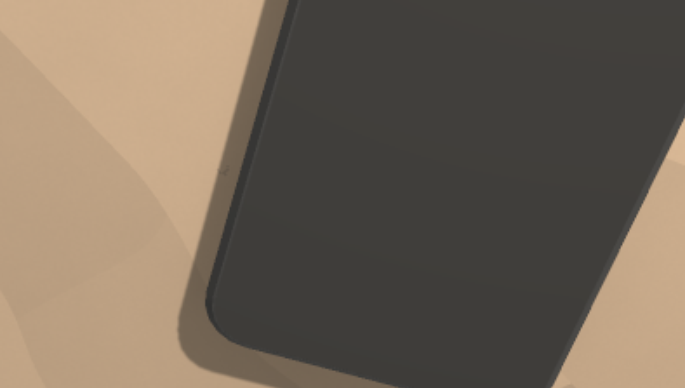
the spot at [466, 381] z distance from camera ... 17.5 cm
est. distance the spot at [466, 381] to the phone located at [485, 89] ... 5.8 cm
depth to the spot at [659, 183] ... 16.6 cm
